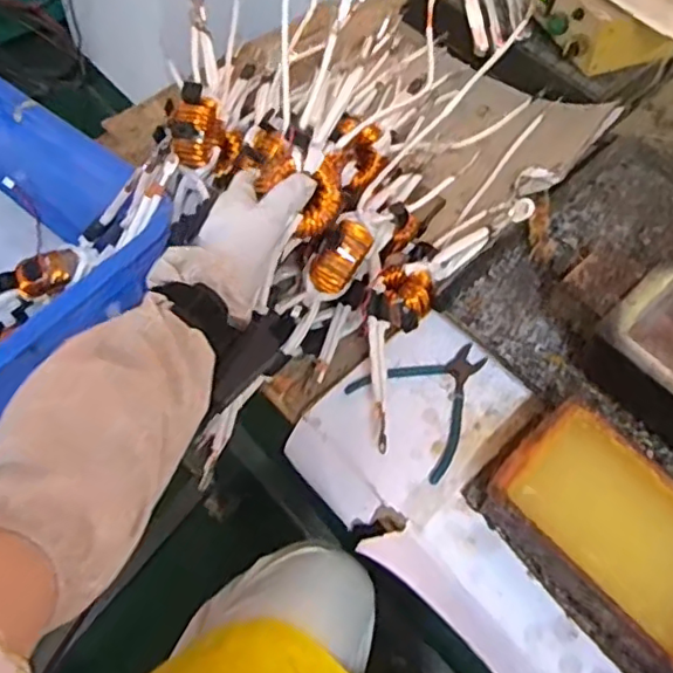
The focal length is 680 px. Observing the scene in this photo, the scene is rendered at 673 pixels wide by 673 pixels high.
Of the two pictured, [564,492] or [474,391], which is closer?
[564,492]

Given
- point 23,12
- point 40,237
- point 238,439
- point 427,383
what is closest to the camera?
point 427,383

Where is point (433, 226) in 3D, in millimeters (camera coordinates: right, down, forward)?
(121, -140, 834)

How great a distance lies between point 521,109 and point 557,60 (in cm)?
10.3

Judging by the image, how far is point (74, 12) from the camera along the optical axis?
5.313 feet

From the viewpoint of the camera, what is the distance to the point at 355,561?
0.716 meters

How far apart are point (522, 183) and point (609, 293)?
0.626 feet

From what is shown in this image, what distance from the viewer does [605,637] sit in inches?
23.50

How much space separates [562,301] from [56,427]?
0.530m

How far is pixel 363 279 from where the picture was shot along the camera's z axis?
72.1 centimetres

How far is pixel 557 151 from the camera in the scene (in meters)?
0.834

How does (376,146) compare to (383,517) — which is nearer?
(383,517)

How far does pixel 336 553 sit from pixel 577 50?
2.302ft

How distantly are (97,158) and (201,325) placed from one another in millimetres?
505

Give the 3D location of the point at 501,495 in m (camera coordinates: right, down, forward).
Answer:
(0.141, 0.133, 0.591)

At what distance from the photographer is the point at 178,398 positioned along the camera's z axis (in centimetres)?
44.4

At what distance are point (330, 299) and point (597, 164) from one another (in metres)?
0.434

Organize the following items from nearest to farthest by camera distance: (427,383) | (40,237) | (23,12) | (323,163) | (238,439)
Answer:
(323,163) → (427,383) → (40,237) → (238,439) → (23,12)

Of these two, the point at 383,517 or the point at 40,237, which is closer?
the point at 383,517

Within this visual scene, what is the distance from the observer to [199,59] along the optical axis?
0.744m

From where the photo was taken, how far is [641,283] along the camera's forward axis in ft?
2.261

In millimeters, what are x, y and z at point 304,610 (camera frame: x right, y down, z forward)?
(-30, 264, 685)

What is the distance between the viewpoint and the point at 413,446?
67.3cm
